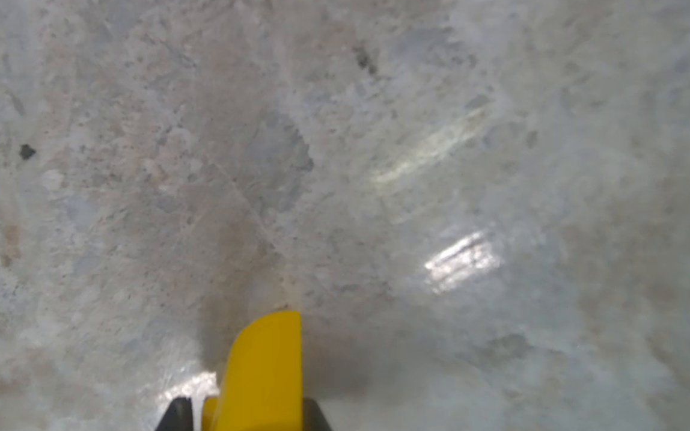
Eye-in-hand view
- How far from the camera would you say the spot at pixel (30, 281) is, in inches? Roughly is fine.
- 4 in
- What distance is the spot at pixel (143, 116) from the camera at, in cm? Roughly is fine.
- 8 cm
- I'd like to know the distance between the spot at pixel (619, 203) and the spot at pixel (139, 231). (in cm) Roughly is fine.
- 10 cm
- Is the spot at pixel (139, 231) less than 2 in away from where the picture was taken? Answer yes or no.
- no
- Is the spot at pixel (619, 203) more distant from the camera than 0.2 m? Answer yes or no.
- no
